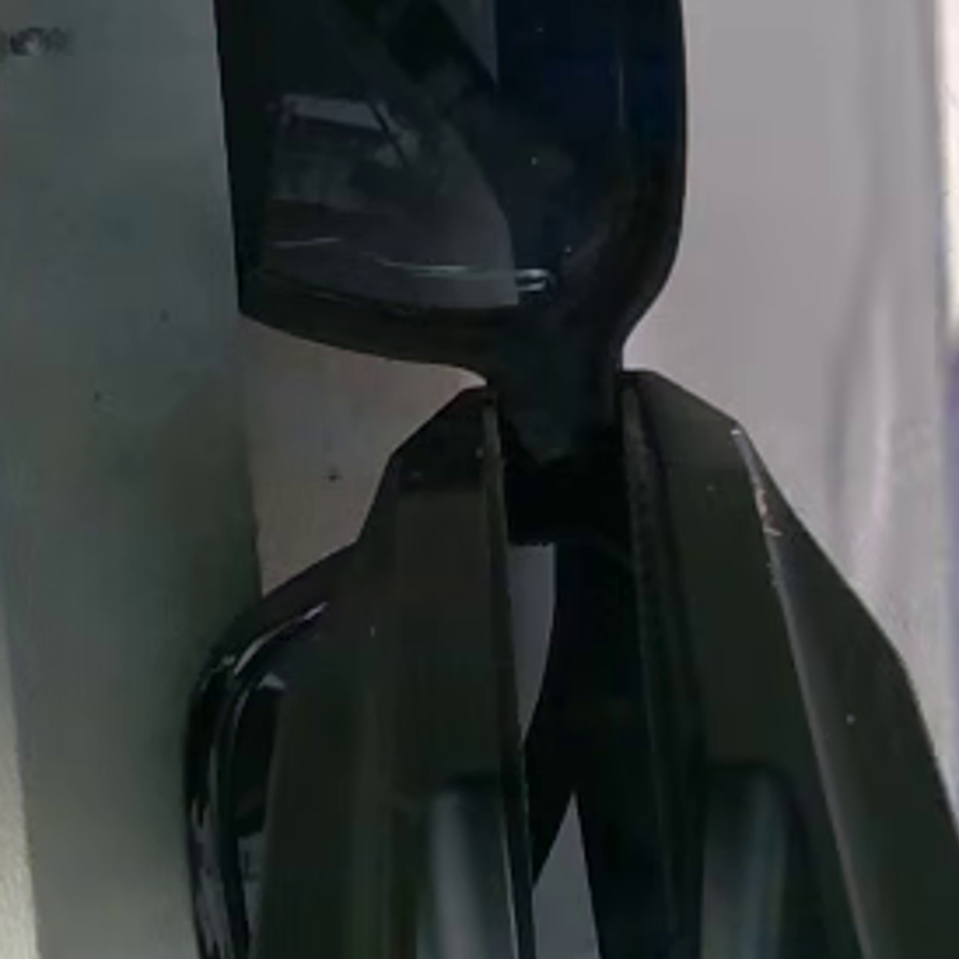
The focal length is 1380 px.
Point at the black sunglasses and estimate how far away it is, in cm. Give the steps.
Pixel: (435, 103)
Edges: (226, 117), (683, 79)
Size in pixels = sqrt((683 - 226)**2 + (117 - 79)**2) = 459 px
Physical size ~ 4.4 cm
Depth = focal length * physical size / size in pixels = 1380 * 4.4 / 459 = 13.2 cm
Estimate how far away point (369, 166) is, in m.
0.130
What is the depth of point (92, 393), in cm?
13.5
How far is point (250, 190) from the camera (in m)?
0.133
